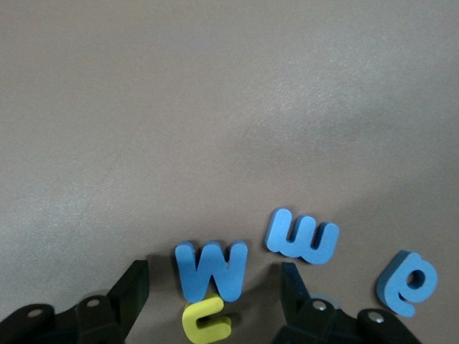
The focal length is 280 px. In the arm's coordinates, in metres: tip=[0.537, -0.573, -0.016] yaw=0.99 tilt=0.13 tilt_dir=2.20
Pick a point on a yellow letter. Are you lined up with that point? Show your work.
Yellow letter: pixel (191, 320)
Where the gripper would land: (214, 280)
Offset right in the picture ≈ -0.013 m
Offset up in the picture ≈ -0.015 m
Picture right, in the arm's axes = (cos(yaw), sin(yaw)) = (cos(0.99), sin(0.99)) = (0.549, 0.836)
Picture up, in the arm's axes = (-sin(yaw), cos(yaw)) = (-0.836, 0.549)
Move = offset right × picture right + offset up × picture up = -0.013 × (0.549, 0.836) + (-0.015) × (-0.836, 0.549) = (0.005, -0.019) m
Goal = tip + move = (0.537, -0.573) + (0.005, -0.019) = (0.542, -0.592) m
Length of the move = √(0.005² + (-0.019)²) = 0.01965 m
Lined up (within 0.02 m)? 0.01965 < 0.02, so yes
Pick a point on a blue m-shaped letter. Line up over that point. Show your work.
Blue m-shaped letter: pixel (303, 237)
Where the gripper would land: (214, 280)
Offset right in the picture ≈ 0.048 m
Offset up in the picture ≈ 0.027 m
Picture right, in the arm's axes = (cos(yaw), sin(yaw)) = (cos(0.99), sin(0.99)) = (0.549, 0.836)
Picture up, in the arm's axes = (-sin(yaw), cos(yaw)) = (-0.836, 0.549)
Move = offset right × picture right + offset up × picture up = 0.048 × (0.549, 0.836) + 0.027 × (-0.836, 0.549) = (0.004, 0.055) m
Goal = tip + move = (0.537, -0.573) + (0.004, 0.055) = (0.541, -0.518) m
Length of the move = √(0.004² + 0.055²) = 0.055 m
Lined up before moving (within 0.02 m)? 0.055 ≥ 0.02, so no
